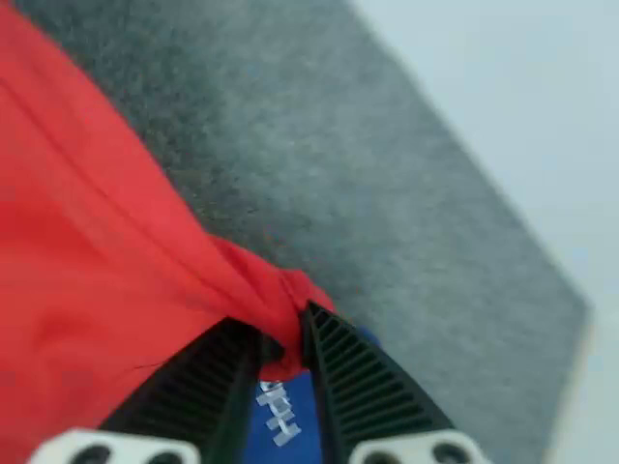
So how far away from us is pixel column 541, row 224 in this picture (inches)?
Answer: 19.9 inches
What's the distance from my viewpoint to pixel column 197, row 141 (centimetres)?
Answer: 30.7 centimetres
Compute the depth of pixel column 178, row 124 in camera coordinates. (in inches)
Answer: 11.9 inches
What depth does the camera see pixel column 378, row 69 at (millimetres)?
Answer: 404 millimetres
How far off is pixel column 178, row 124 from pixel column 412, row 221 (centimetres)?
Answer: 22.1 centimetres
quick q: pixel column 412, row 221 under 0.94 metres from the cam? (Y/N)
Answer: Y
